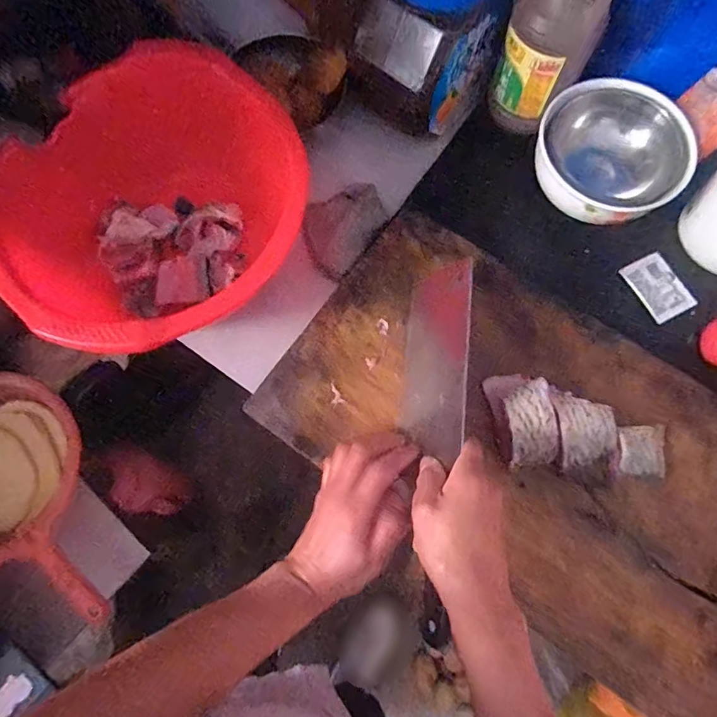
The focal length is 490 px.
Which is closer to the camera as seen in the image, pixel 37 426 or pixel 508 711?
pixel 508 711

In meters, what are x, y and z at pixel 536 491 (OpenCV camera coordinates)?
(0.155, 0.116, 0.423)

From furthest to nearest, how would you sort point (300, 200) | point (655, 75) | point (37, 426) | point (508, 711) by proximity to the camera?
point (37, 426) → point (655, 75) → point (300, 200) → point (508, 711)

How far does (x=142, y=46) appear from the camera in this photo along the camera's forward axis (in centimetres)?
49.3

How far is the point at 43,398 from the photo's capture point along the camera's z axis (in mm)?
635

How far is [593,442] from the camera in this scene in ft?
1.362

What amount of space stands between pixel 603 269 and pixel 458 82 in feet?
0.812

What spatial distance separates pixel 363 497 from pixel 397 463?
3.8 cm

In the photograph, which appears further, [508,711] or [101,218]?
[101,218]

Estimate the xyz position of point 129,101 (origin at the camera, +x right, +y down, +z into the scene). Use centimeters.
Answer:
(-23.8, -26.8, 50.8)

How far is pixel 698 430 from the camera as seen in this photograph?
448 millimetres

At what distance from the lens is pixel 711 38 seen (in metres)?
0.445

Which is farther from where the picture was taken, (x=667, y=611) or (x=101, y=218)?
(x=101, y=218)

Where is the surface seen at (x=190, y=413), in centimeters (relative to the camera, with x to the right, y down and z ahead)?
(-33.6, 11.0, 97.3)

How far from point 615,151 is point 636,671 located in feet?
1.562

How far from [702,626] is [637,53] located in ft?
1.725

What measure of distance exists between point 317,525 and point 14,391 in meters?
0.478

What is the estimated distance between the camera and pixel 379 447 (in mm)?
404

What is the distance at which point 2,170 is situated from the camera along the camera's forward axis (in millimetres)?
448

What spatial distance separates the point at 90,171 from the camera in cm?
50.9

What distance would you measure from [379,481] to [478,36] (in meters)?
0.436

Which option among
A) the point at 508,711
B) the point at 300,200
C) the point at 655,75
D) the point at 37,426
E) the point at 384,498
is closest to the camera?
the point at 508,711

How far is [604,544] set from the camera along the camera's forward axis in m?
0.418
